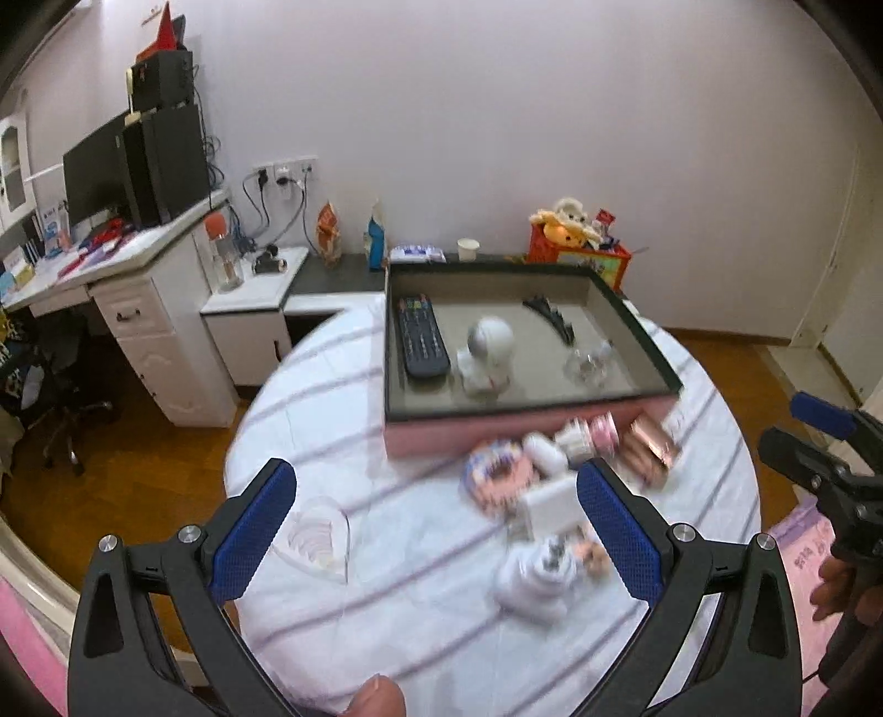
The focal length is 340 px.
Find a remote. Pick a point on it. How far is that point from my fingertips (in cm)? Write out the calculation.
Where the fingertips would meet: pixel (432, 451), depth ≈ 13.1 cm
Remote: pixel (424, 354), depth ≈ 33.6 cm
Ahead = object depth - fingertip depth = 33.6 - 13.1 = 20.5 cm
Right of the fingertips ≈ -0.9 cm
Down from the fingertips ≈ -4.3 cm
Distance = √(ahead² + right² + down²) = √(20.5² + (-0.9)² + (-4.3)²) = 21.0 cm
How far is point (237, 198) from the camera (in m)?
1.002
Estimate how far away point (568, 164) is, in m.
1.014
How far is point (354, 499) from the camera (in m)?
0.243
